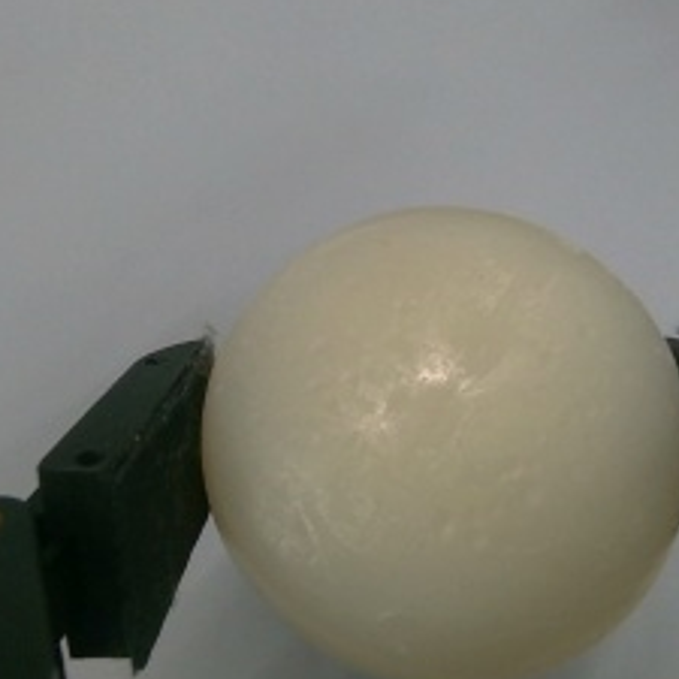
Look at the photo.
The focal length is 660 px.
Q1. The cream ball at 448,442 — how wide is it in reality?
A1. I'd put it at 5.9 cm.

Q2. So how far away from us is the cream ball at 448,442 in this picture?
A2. The cream ball at 448,442 sits about 7.2 cm away.

